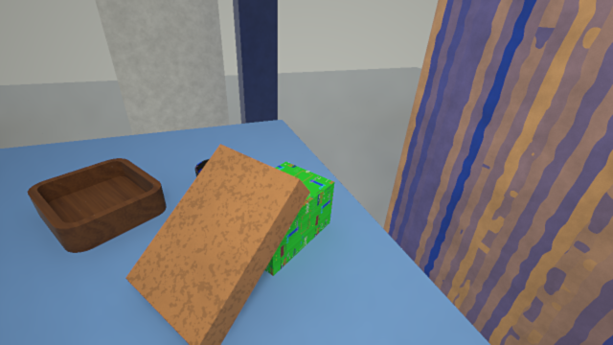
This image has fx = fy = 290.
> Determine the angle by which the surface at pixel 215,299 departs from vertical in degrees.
52
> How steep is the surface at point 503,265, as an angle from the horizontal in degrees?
90
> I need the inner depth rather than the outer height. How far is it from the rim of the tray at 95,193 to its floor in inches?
0.9
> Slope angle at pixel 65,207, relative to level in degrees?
0
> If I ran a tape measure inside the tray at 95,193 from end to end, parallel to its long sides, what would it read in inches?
3.7
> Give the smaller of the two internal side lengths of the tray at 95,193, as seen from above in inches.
3.3
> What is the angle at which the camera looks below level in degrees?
31
